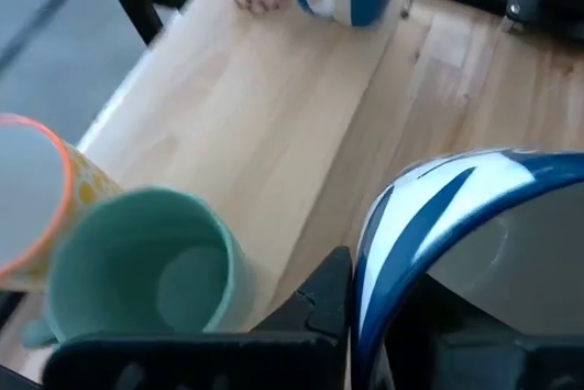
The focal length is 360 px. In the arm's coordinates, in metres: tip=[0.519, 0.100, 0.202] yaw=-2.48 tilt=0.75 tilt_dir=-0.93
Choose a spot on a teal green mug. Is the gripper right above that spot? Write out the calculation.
Teal green mug: pixel (147, 277)
Going straight down, the gripper lands at: (368, 263)
Error right in the picture ≈ -0.137 m
Error up in the picture ≈ 0.023 m (measured parallel to the ground, though from here the point appears below the landing spot)
Picture right, in the arm's axes = (cos(yaw), sin(yaw)) = (cos(-2.48), sin(-2.48)) = (-0.789, -0.614)
Picture up, in the arm's axes = (-sin(yaw), cos(yaw)) = (0.614, -0.789)
Move = error right × picture right + error up × picture up = -0.137 × (-0.789, -0.614) + 0.023 × (0.614, -0.789) = (0.122, 0.066) m
Target = tip + move = (0.519, 0.100) + (0.122, 0.066) = (0.641, 0.166) m
Length of the move = √(0.122² + 0.066²) = 0.139 m
Lined up (within 0.02 m)? 0.139 ≥ 0.02, so no
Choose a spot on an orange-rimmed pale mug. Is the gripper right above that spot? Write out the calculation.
Orange-rimmed pale mug: pixel (14, 198)
Going straight down, the gripper lands at: (368, 263)
Error right in the picture ≈ -0.162 m
Error up in the picture ≈ 0.043 m
Picture right, in the arm's axes = (cos(yaw), sin(yaw)) = (cos(-2.48), sin(-2.48)) = (-0.789, -0.614)
Picture up, in the arm's axes = (-sin(yaw), cos(yaw)) = (0.614, -0.789)
Move = error right × picture right + error up × picture up = -0.162 × (-0.789, -0.614) + 0.043 × (0.614, -0.789) = (0.154, 0.066) m
Target = tip + move = (0.519, 0.100) + (0.154, 0.066) = (0.673, 0.166) m
Length of the move = √(0.154² + 0.066²) = 0.168 m
Lined up (within 0.02 m)? 0.168 ≥ 0.02, so no
